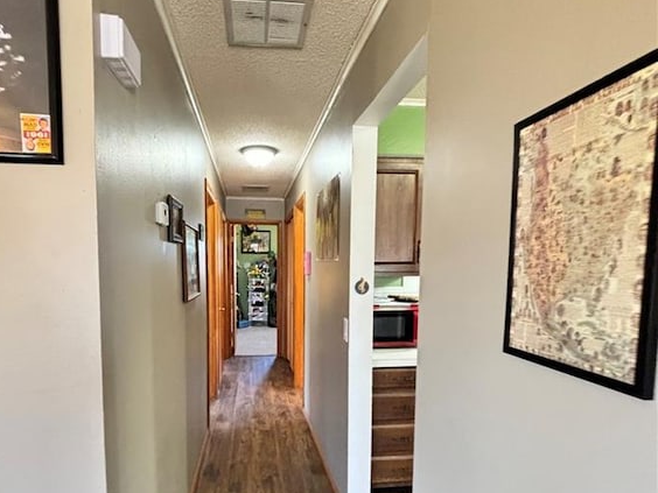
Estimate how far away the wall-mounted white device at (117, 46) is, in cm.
102.5
